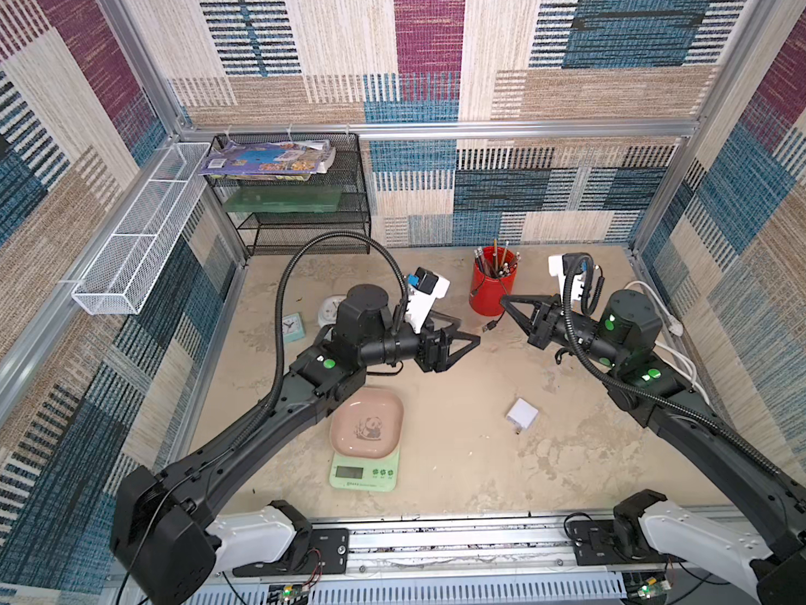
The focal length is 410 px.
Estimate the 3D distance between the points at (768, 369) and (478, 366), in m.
0.573
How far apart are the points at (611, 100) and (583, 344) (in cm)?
62.6
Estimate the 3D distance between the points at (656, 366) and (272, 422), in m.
0.503
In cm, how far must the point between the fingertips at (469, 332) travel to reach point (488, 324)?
4.4
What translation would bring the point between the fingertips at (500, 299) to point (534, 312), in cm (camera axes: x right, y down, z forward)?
4.6, 2.0, -3.9
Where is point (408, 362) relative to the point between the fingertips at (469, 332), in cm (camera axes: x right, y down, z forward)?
-10.0, 4.4, -4.0
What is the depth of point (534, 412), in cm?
89.0
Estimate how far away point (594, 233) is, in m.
1.247
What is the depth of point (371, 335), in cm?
57.5
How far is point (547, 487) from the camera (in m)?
0.824
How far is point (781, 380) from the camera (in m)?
0.778
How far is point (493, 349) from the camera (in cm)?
101.9
